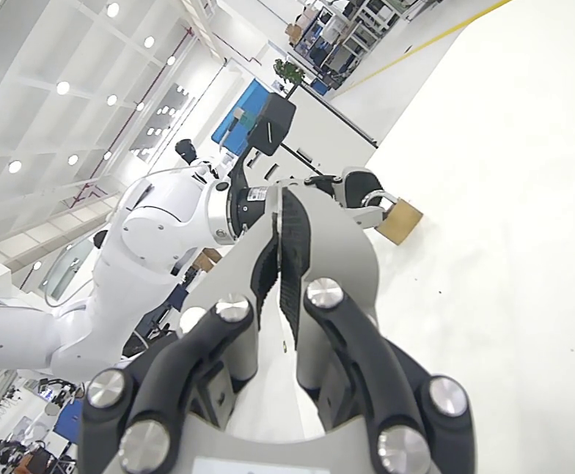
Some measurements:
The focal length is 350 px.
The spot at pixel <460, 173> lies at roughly 36.8 centimeters from the camera.
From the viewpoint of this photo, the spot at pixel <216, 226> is 37.6 centimeters away.
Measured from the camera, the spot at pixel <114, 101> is 527.5 centimeters away.
